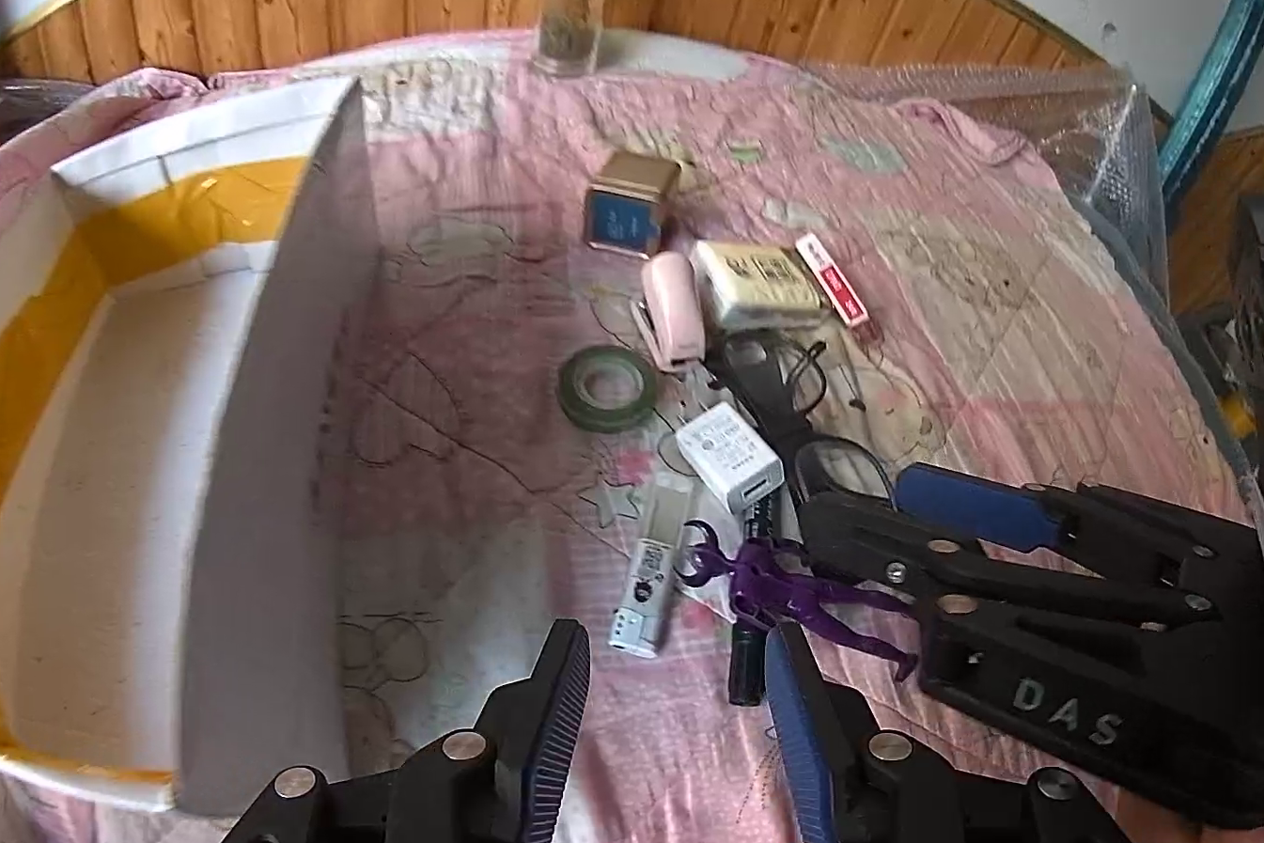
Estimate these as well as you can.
| sensor-to-white box distance (cm) | 16 |
| the pink bedspread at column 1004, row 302 depth (from camera) (cm) | 42 |
| the white charger z distance from camera (cm) | 25 |
| the white charger length (cm) | 5 |
| estimated 3D distance, the white charger at column 728, row 457 to the pink stapler at column 673, row 307 (cm) | 8 |
| estimated depth of the green tape roll (cm) | 28 |
| width of the white charger in scene (cm) | 3 |
